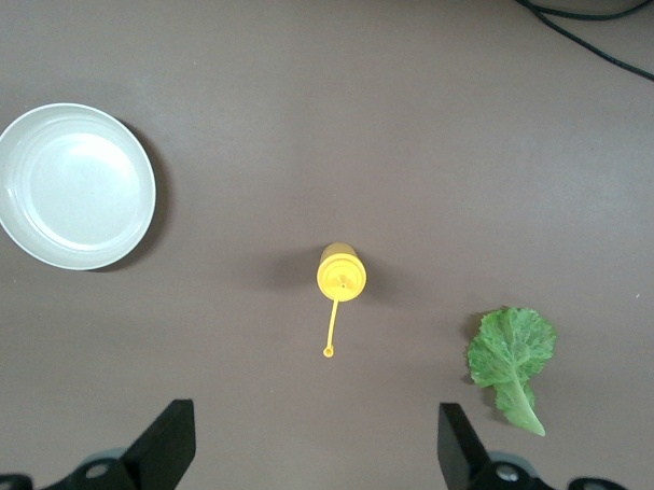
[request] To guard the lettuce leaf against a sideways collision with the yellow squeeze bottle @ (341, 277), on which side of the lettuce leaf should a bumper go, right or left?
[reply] left
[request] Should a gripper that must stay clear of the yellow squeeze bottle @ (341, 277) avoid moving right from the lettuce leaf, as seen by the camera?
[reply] no
